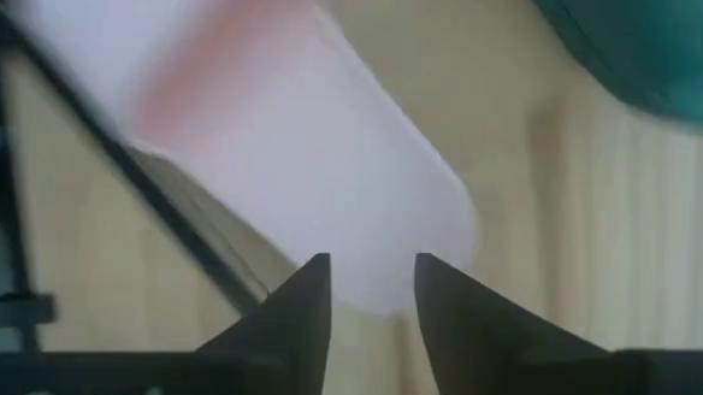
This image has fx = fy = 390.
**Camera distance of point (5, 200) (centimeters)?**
33.7

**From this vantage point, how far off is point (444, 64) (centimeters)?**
33.2

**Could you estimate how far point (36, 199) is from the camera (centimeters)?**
33.8

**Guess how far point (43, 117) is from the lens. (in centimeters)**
33.2

